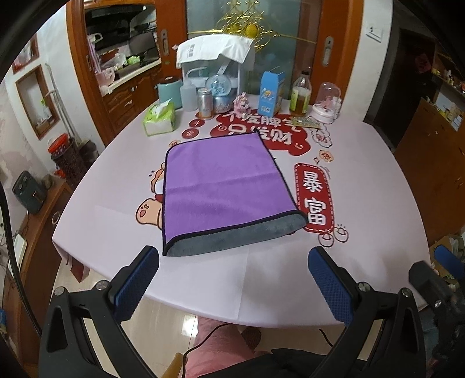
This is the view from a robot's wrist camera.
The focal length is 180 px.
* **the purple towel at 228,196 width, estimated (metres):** 0.294
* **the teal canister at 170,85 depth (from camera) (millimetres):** 574
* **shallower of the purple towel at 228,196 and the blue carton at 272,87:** purple towel
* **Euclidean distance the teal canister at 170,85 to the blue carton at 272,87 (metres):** 0.387
